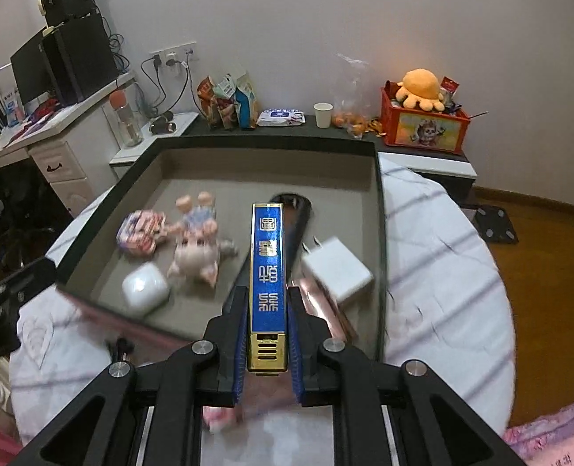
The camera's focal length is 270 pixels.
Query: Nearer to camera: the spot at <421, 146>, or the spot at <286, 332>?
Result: spot at <286, 332>
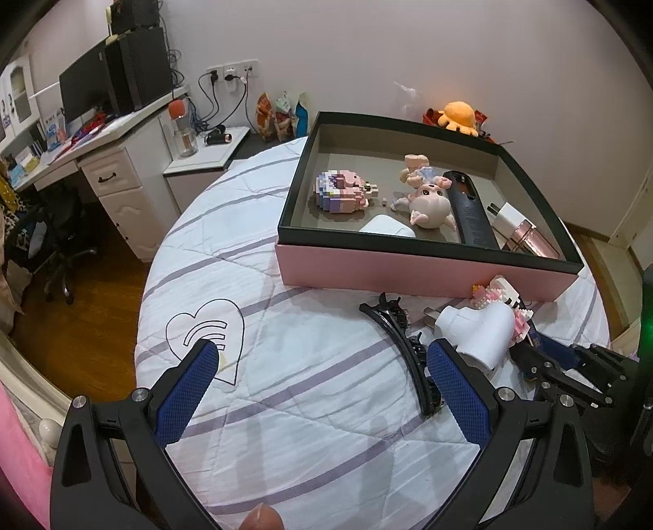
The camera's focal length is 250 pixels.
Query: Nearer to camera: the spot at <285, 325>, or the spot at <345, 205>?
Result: spot at <285, 325>
